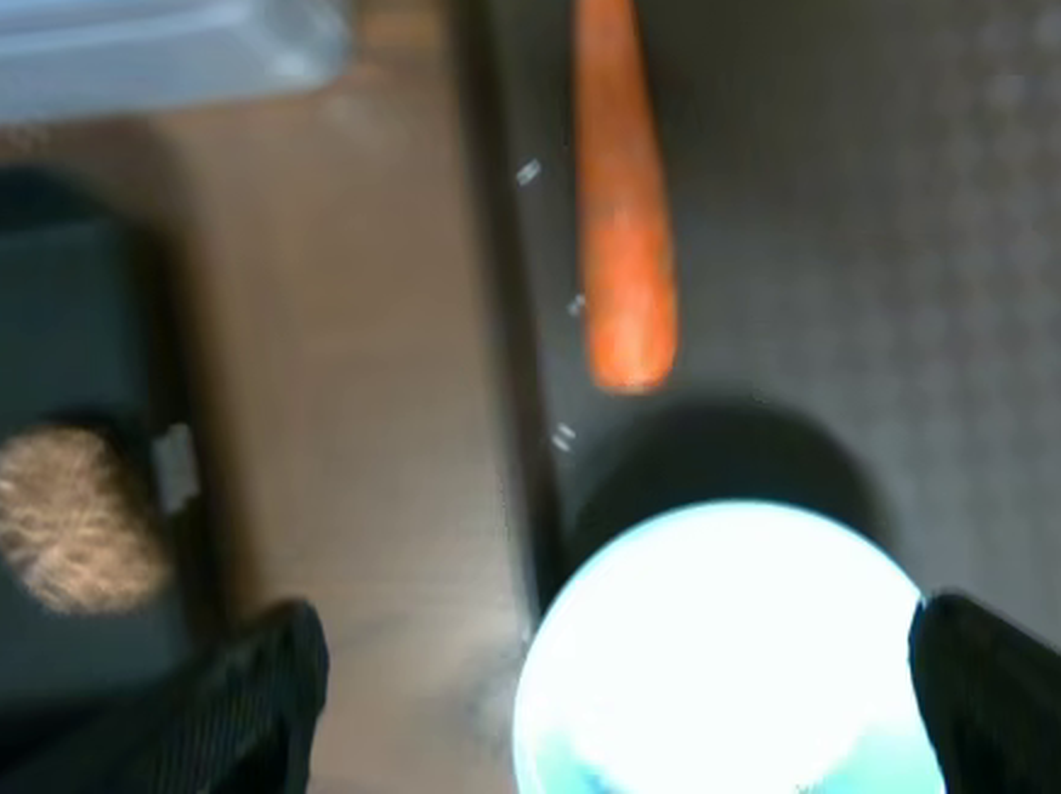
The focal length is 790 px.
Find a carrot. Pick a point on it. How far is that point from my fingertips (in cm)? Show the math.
Where the fingertips would meet: at (612, 636), depth: about 9.5 cm
Carrot: at (622, 195), depth: about 23.3 cm
Ahead = object depth - fingertip depth = 23.3 - 9.5 = 13.8 cm
Right of the fingertips: about 0.2 cm
Down from the fingertips: about -8.2 cm
Total distance = sqrt(ahead^2 + right^2 + down^2) = sqrt(13.8^2 + 0.2^2 + (-8.2)^2) = 16.1 cm
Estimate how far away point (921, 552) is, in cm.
25.5
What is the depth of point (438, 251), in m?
0.26
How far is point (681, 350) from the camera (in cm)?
25.5
